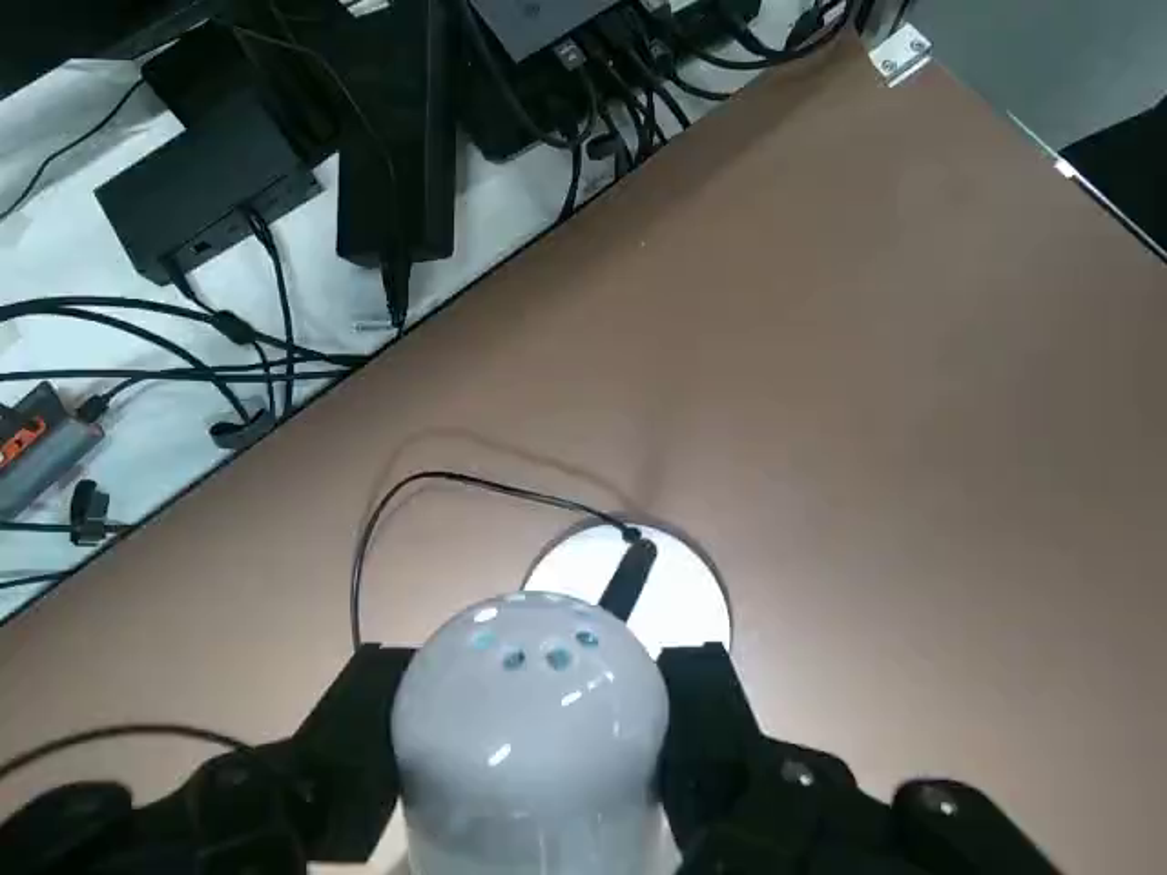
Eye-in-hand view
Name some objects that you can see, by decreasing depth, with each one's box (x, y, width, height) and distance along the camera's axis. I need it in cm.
black cable: [244, 210, 51, 207], 54.6 cm
black cable: [660, 0, 193, 71], 52.9 cm
black cable: [219, 0, 193, 330], 51.6 cm
black cable: [0, 366, 352, 19], 50.8 cm
black power adapter: [326, 0, 130, 326], 50.6 cm
black cable: [350, 470, 290, 179], 47.3 cm
black cable: [0, 724, 305, 76], 46.5 cm
white round disc: [523, 523, 208, 135], 45.9 cm
black cable: [452, 0, 148, 149], 43.0 cm

